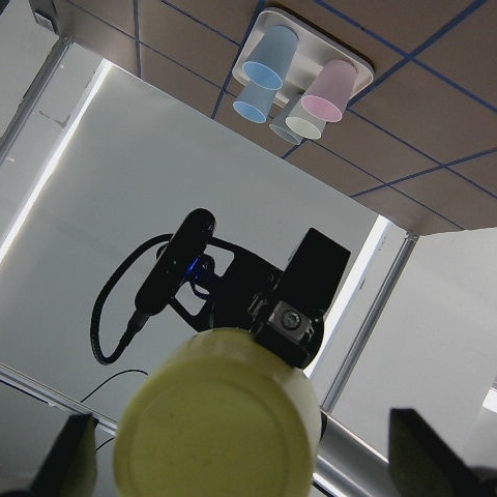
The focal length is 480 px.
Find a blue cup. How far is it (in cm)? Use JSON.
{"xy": [266, 66], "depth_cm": 79.3}
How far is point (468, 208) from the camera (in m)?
1.116
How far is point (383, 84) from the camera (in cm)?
82.6
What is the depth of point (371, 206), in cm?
143.6
